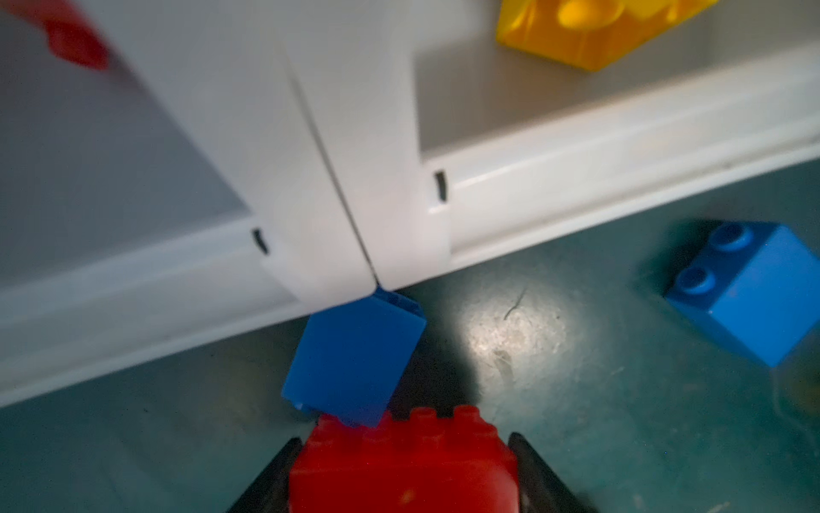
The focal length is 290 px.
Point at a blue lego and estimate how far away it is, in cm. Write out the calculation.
Position in the image: (360, 339)
Opposite edges: (304, 330), (400, 376)
Apparent size = √((400 − 304)² + (376 − 330)²) = 106 px
Real size ≈ 3.1 cm
Distance from the camera = focal length × real size / apparent size = 290 × 3.1 / 106 = 8.5 cm
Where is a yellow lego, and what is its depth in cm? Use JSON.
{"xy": [568, 39], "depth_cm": 6.9}
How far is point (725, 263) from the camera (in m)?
0.095
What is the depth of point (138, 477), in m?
0.108
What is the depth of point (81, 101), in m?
0.076
